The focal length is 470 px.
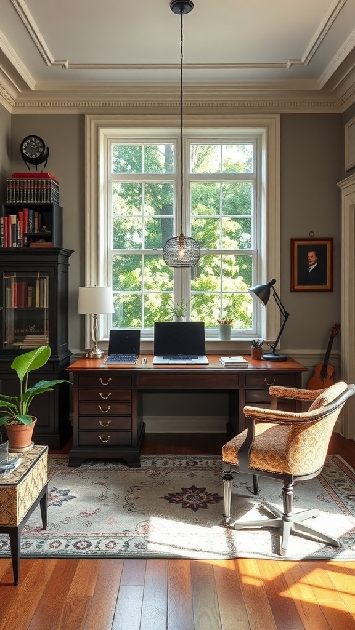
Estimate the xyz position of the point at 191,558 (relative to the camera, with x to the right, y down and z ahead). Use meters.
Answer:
(0.07, 1.19, 2.32)

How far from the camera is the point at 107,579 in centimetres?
216

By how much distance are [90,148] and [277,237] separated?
1.84m

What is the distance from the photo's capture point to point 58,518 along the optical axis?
2.73m

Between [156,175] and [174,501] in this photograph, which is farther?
[156,175]

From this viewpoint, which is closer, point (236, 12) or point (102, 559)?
point (102, 559)

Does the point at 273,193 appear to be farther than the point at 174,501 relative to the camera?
Yes

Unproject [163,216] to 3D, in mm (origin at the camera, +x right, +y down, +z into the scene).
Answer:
(-135, -922, 4422)

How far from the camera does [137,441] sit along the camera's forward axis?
3.59 meters

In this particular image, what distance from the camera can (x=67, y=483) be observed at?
10.6 ft

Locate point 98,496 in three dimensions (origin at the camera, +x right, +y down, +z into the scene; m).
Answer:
(-0.50, 1.16, 3.02)

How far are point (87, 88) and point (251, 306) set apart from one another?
242cm

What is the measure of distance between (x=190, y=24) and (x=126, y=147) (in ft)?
4.55

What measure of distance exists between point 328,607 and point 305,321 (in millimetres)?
2643

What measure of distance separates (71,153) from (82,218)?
0.59 meters

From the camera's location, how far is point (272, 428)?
2861 mm

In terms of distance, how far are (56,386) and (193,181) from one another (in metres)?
2.23

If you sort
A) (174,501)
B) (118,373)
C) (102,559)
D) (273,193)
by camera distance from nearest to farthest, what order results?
(102,559), (174,501), (118,373), (273,193)

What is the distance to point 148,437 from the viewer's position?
422 cm

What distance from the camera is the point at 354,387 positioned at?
2.55 m

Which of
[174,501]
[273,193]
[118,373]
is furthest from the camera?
[273,193]

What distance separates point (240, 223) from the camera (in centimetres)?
443

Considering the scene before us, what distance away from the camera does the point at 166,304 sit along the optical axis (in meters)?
4.44
